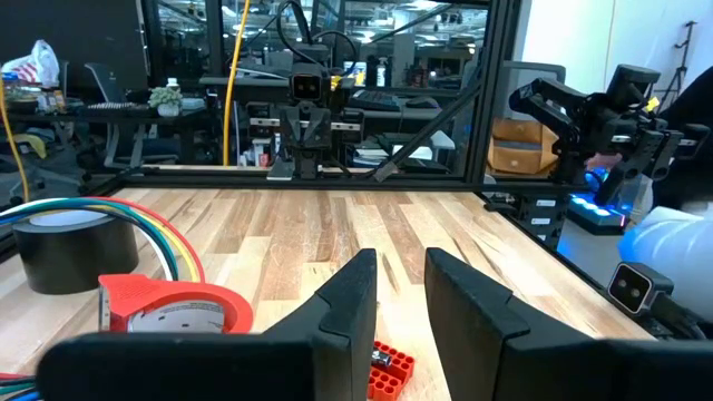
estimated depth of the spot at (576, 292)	437 millimetres
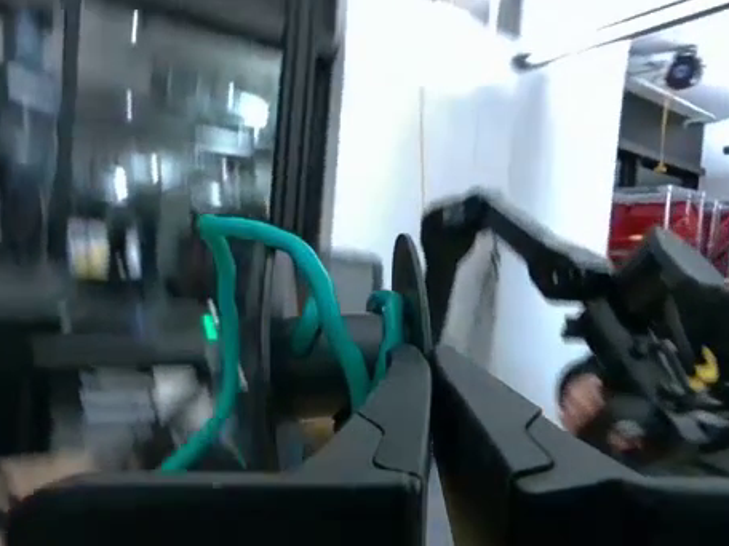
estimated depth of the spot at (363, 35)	2544 millimetres
